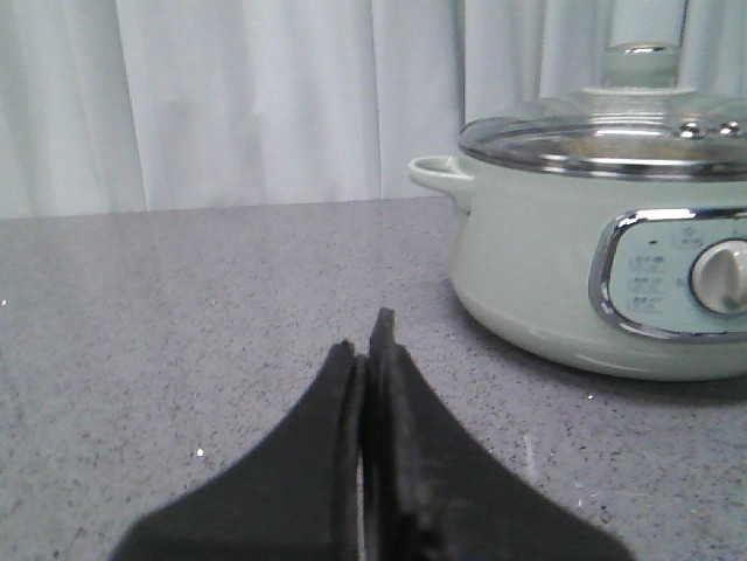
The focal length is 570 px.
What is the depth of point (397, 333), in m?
0.422
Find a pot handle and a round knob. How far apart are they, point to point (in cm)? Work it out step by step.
Pot handle: pixel (439, 174), depth ≈ 37.3 cm
Round knob: pixel (719, 269), depth ≈ 28.5 cm
Offset across the image ≈ 14.1 cm
Depth offset = 37.3 - 28.5 = 8.8 cm
Straight-line distance = √(offset across the image² + depth offset²) = √(14.1² + 8.8²) = 16.6 cm
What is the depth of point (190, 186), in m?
0.762
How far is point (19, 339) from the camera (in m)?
0.439
